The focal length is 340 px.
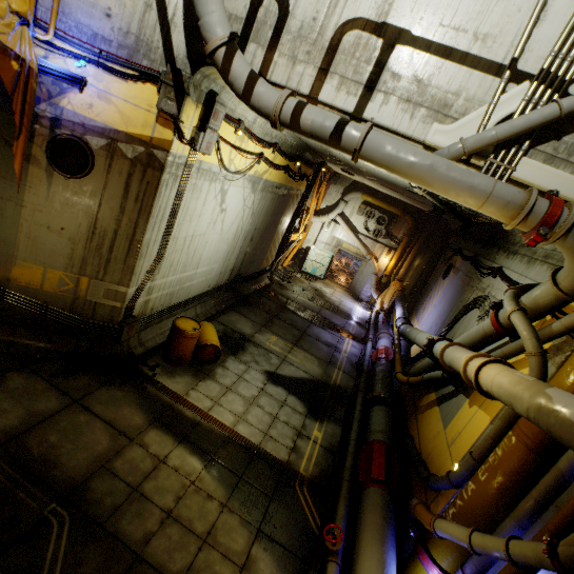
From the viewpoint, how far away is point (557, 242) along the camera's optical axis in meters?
4.90

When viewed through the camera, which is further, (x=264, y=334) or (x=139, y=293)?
(x=264, y=334)

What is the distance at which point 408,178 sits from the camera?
5.27 meters

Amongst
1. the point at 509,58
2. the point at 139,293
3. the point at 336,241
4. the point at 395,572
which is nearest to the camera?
the point at 509,58

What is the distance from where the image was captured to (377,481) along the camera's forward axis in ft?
24.9

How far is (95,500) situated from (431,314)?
13600 mm

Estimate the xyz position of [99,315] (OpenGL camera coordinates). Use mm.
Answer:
(-4529, -678, -8034)

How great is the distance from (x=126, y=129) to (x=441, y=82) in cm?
573

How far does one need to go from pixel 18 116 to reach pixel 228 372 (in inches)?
300

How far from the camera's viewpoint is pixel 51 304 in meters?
7.63

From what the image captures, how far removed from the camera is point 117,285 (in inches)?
309

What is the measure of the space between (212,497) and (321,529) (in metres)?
2.27

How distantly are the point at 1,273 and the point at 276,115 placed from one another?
6642 millimetres

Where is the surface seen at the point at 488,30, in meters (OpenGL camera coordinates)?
(2.95, 3.78, -4.98)

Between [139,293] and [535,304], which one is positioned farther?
[139,293]

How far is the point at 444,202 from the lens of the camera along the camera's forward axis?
423 inches

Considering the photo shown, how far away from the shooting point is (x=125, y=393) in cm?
779

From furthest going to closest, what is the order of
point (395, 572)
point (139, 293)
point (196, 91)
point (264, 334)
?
point (264, 334) → point (139, 293) → point (196, 91) → point (395, 572)

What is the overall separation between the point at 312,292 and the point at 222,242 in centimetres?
1017

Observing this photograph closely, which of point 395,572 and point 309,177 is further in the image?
point 309,177

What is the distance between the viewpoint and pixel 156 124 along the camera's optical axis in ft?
21.9

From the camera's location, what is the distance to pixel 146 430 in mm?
7151

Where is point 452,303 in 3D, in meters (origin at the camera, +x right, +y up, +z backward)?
(6.22, -0.62, -12.87)
